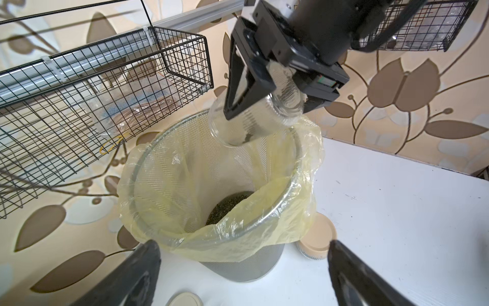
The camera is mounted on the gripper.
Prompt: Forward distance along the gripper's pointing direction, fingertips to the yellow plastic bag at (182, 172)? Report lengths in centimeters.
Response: 24.1 centimeters

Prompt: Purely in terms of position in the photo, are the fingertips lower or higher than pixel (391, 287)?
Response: higher

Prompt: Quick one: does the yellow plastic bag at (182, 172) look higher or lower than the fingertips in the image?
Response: higher

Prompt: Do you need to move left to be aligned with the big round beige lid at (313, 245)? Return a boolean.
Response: false

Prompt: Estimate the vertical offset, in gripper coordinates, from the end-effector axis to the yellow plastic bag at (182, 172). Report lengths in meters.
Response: 0.109 meters down

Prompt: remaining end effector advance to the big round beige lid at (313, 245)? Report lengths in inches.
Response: 6.2 inches

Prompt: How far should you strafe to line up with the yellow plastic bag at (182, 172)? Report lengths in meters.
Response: 0.129 meters left

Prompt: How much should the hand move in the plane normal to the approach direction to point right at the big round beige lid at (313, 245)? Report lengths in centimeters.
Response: 13.6 centimeters right, then 21.4 centimeters down

